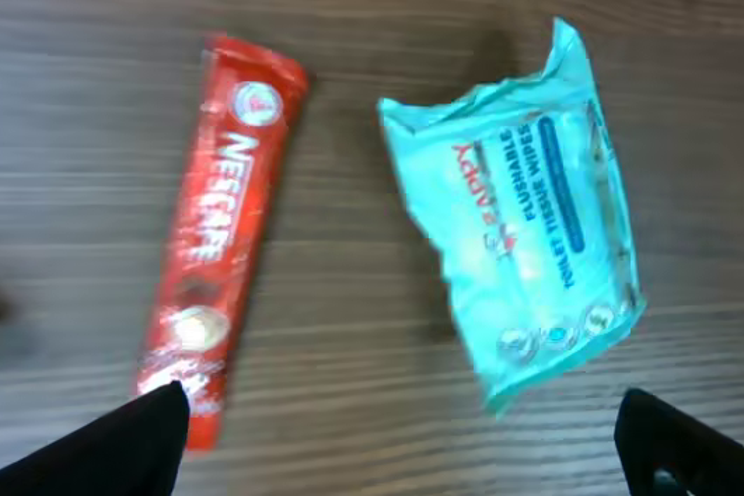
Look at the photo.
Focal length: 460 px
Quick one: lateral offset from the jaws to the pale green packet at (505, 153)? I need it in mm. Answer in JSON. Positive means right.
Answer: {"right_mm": 33}
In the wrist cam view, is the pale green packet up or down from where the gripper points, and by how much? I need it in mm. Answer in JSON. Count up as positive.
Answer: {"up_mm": 36}
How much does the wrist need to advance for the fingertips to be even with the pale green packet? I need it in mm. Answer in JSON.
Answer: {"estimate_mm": 76}
